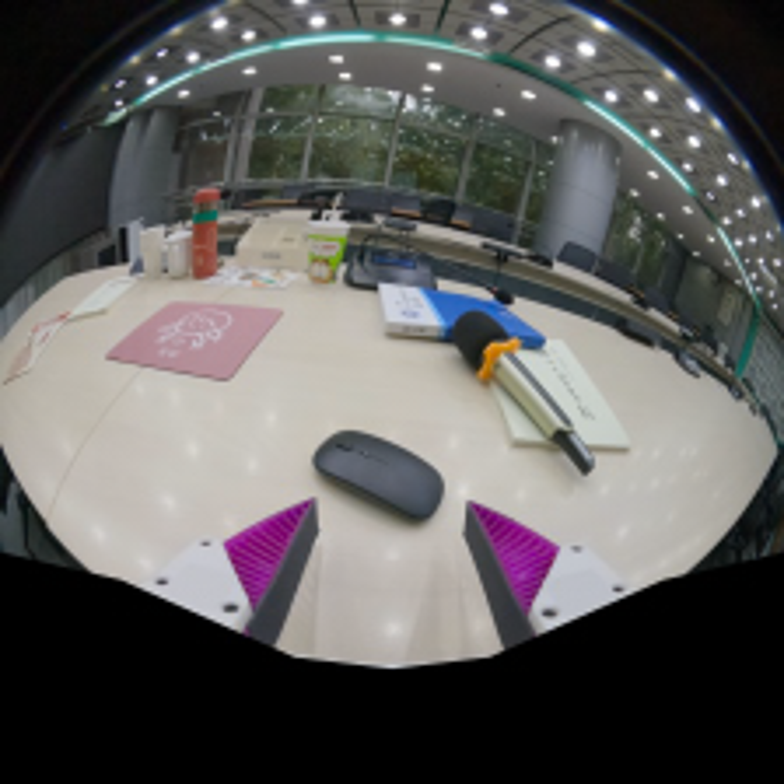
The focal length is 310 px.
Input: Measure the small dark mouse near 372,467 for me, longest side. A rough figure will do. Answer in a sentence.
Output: The physical length of the small dark mouse near 372,467 comes to roughly 10 cm.
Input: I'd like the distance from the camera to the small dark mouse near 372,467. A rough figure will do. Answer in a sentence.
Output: From the viewpoint of this photo, the small dark mouse near 372,467 is 24 cm away.
